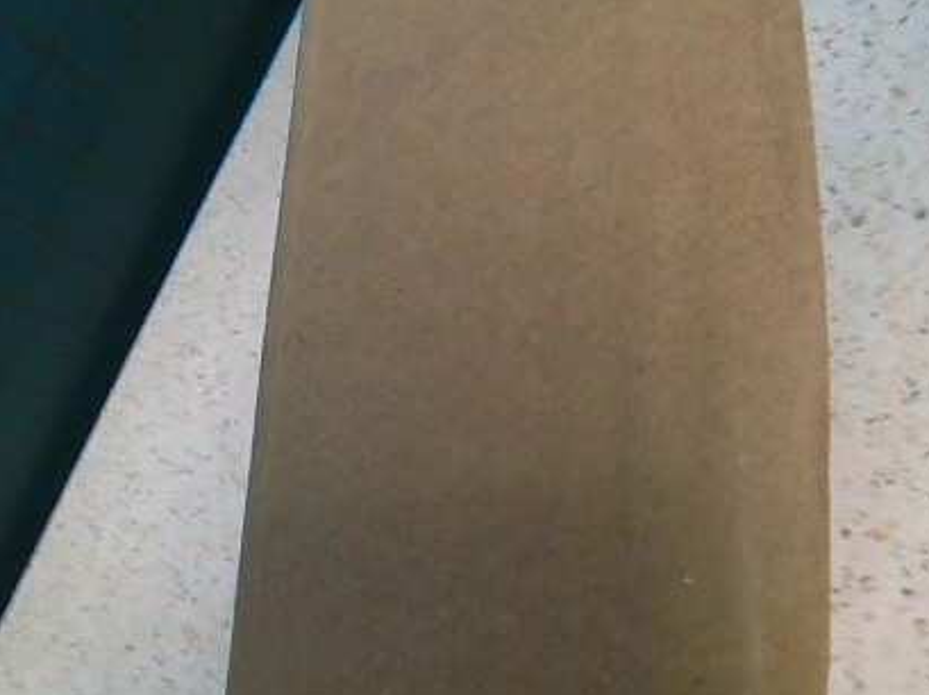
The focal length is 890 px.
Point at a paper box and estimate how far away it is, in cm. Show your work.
Position in the image: (539, 362)
Opposite edges: (257, 433), (828, 478)
Apparent size = √((828 - 257)² + (478 - 433)²) = 573 px
Actual size ≈ 4.5 cm
Distance = focal length × actual size / apparent size = 890 × 4.5 / 573 = 7.0 cm
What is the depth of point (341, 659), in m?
0.067
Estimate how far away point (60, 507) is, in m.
0.463
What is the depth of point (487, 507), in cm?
6.8
